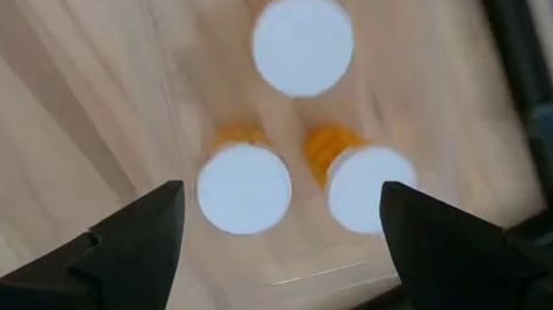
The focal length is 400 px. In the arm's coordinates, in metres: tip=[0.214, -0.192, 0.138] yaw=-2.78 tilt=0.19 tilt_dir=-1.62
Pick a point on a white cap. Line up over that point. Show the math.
White cap: pixel (303, 37)
Spot straight below the gripper: (249, 113)
Offset right in the picture ≈ 0.019 m
Offset up in the picture ≈ 0.044 m
Picture right, in the arm's axes = (cos(yaw), sin(yaw)) = (cos(-2.78), sin(-2.78)) = (-0.935, -0.354)
Picture up, in the arm's axes = (-sin(yaw), cos(yaw)) = (0.354, -0.935)
Move = offset right * picture right + offset up * picture up = 0.019 * (-0.935, -0.354) + 0.044 * (0.354, -0.935) = (-0.002, -0.048) m
Goal = tip + move = (0.214, -0.192) + (-0.002, -0.048) = (0.212, -0.240) m
Distance to move = sqrt((-0.002)^2 + (-0.048)^2) = 0.048 m
Lined up before moving (within 0.02 m)? 0.048 >= 0.02, so no
